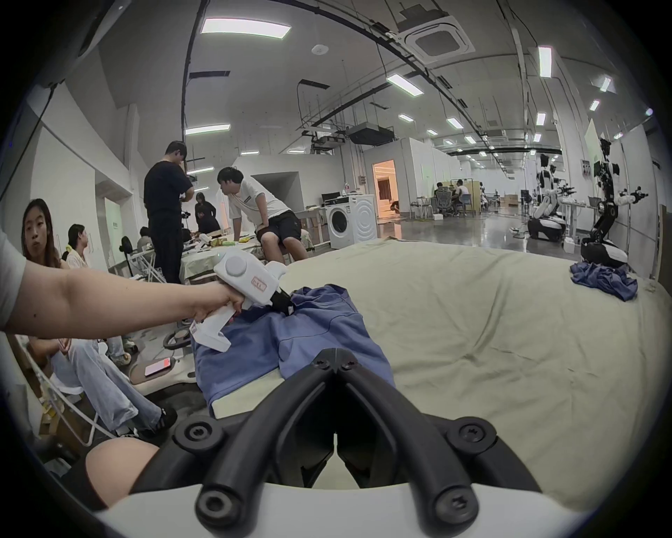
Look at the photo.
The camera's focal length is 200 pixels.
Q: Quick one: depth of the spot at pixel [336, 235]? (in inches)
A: 126.5
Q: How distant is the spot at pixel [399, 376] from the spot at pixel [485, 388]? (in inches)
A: 5.2
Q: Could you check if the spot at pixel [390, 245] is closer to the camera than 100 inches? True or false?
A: True.
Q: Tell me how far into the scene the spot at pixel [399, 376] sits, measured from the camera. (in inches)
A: 10.2
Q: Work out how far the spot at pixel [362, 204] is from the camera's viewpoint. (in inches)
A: 116.2
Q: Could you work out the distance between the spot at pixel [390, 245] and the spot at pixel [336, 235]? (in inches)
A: 84.7
